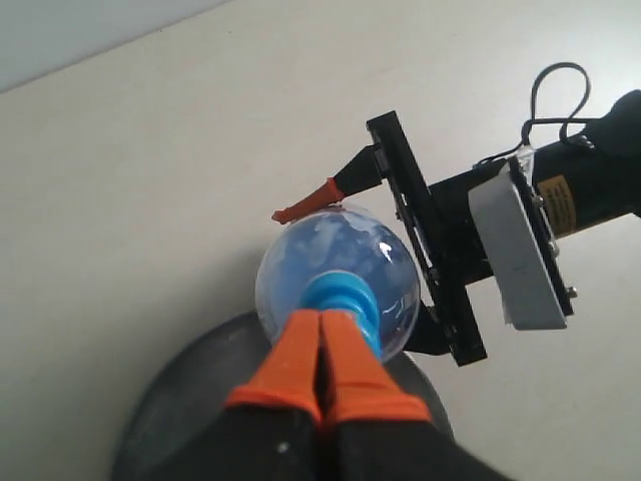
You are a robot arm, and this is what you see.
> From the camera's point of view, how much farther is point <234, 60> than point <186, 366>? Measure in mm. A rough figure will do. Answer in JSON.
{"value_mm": 113}
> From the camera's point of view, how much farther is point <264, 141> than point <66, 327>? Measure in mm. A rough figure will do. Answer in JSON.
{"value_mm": 93}
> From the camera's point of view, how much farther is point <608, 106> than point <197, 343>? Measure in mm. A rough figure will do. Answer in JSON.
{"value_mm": 220}
